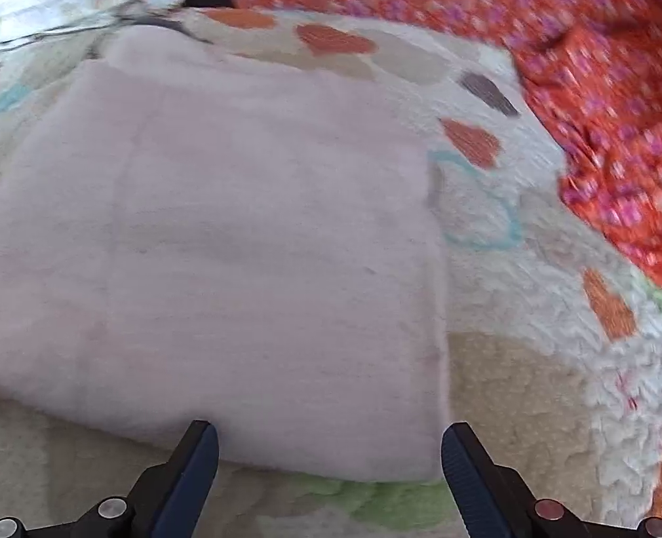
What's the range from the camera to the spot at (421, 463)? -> From where the picture was taken, the spot at (421, 463) is about 12.5cm away.
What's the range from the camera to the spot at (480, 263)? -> From where the picture was taken, the spot at (480, 263) is about 23.2cm away.
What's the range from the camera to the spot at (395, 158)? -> From where the picture was taken, the spot at (395, 158) is about 19.6cm away.
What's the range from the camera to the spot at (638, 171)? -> From where the picture was taken, the spot at (638, 171) is about 30.9cm away.
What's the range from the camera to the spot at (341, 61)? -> From where the picture was taken, the spot at (341, 61) is about 33.9cm away.
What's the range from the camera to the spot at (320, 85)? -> From where the picture was taken, the spot at (320, 85) is about 25.2cm away.
